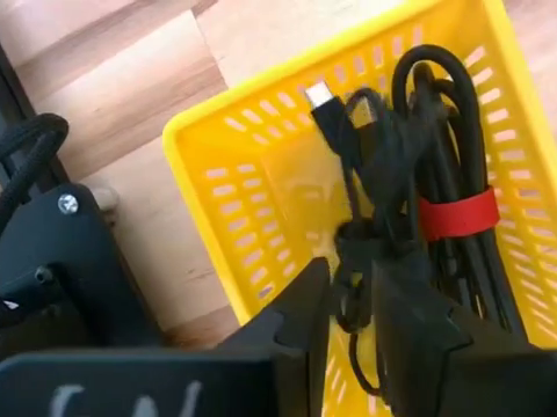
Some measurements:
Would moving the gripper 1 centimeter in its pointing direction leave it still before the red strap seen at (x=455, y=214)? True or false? True.
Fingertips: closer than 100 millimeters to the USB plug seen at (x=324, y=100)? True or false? True.
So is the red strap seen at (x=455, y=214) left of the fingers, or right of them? Right.
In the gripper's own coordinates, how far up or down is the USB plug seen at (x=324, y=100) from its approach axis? Up: 4.7 centimeters.
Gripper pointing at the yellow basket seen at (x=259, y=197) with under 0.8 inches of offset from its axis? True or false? False.
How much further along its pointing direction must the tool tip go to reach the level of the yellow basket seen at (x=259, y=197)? About 6.1 centimeters.
